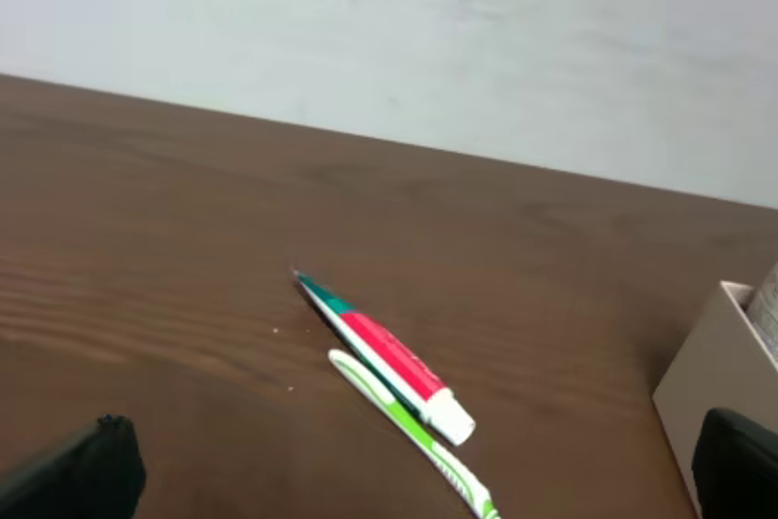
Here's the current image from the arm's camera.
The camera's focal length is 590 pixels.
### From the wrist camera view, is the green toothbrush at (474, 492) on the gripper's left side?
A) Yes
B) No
B) No

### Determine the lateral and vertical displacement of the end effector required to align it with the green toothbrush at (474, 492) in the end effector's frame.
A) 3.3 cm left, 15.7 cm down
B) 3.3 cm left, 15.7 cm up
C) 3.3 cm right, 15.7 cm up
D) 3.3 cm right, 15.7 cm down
D) 3.3 cm right, 15.7 cm down

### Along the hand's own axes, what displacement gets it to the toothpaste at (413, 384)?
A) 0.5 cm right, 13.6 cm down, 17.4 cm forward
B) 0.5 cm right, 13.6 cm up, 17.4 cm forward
A) 0.5 cm right, 13.6 cm down, 17.4 cm forward

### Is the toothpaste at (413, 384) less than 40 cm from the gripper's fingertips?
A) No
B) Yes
B) Yes

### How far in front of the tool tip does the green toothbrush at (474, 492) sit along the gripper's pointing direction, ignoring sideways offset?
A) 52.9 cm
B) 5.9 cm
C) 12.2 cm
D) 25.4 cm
C) 12.2 cm

